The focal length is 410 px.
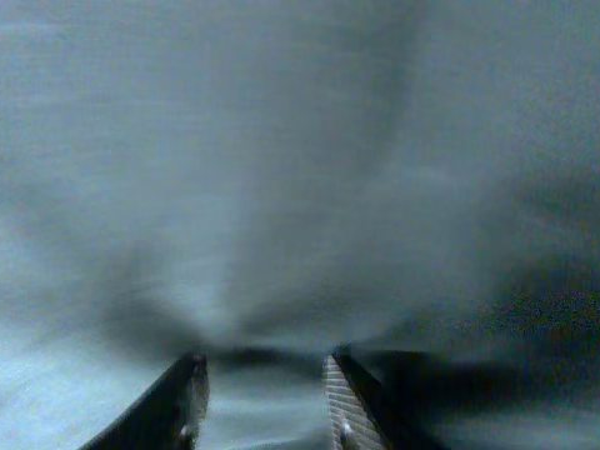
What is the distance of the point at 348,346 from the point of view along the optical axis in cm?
10.5

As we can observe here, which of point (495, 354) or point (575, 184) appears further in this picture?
point (495, 354)

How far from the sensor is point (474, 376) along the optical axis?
10.0 cm

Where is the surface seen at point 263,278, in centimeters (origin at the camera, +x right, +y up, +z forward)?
(-0.9, -1.3, 9.6)

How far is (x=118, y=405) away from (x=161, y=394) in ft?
0.261

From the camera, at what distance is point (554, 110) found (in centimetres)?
6.5

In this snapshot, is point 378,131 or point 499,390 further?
point 499,390

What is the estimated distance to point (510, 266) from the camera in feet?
0.268

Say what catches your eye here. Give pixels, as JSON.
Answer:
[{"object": "black cloth", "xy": [271, 188]}]

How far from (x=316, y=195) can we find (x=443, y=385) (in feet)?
0.197

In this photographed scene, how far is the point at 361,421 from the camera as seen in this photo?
69 millimetres

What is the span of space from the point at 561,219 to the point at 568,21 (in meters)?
0.032

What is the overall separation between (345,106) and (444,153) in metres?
0.019

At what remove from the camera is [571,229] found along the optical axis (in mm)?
74

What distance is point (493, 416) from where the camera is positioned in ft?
0.344

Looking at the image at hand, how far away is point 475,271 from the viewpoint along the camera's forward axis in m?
0.085

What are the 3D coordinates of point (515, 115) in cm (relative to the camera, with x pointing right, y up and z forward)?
(3.4, 1.7, 6.6)
